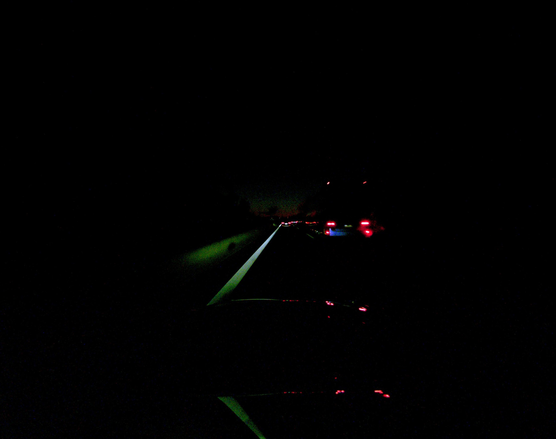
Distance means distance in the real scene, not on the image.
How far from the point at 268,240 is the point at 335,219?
5.48 m

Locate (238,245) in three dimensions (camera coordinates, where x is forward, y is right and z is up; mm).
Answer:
(11019, -2301, -1415)

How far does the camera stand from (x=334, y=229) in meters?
11.9

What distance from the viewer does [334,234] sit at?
1192 centimetres

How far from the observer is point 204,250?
6732mm

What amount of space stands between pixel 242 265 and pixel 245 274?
1.21 meters

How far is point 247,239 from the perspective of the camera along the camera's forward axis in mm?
13642

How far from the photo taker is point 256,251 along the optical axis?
9.82m

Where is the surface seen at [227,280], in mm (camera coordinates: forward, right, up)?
(5100, -1341, -1506)

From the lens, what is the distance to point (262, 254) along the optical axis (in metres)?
8.98

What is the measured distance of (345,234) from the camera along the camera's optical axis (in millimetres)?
11876

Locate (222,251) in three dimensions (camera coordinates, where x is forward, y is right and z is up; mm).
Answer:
(8395, -2390, -1326)

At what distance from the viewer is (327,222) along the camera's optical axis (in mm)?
13208

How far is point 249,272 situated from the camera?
19.5 ft
